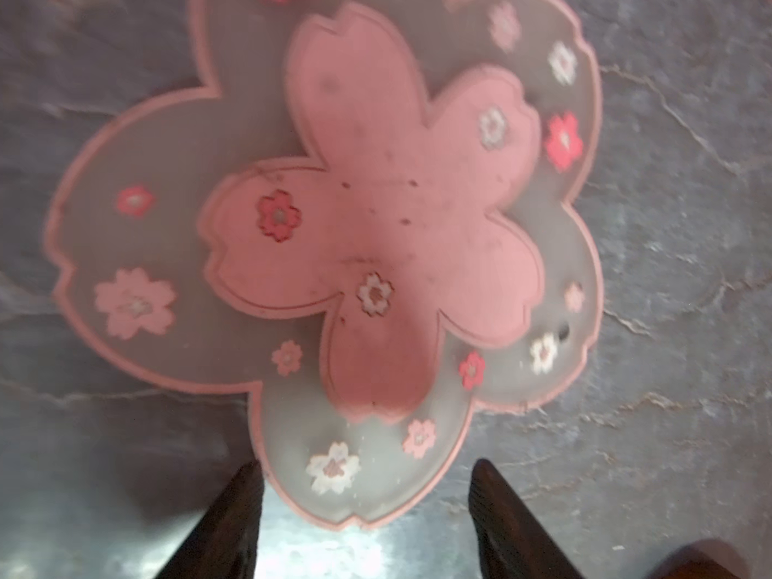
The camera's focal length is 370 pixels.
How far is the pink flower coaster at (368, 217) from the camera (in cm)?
10.9
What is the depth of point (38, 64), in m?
0.074
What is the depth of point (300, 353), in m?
0.097
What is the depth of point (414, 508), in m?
0.115
